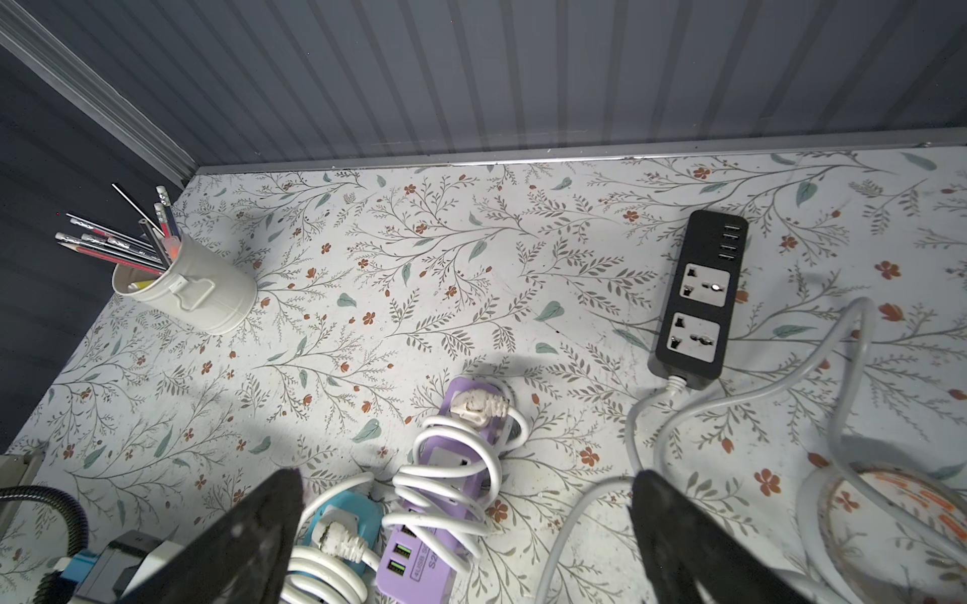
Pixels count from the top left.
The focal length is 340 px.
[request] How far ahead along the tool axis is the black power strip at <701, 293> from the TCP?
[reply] roughly 21.0 cm
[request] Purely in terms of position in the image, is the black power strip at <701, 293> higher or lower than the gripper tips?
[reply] higher
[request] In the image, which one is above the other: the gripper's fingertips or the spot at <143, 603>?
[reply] the gripper's fingertips
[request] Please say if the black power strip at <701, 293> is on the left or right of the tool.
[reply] right
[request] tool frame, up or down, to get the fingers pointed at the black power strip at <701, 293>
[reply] down
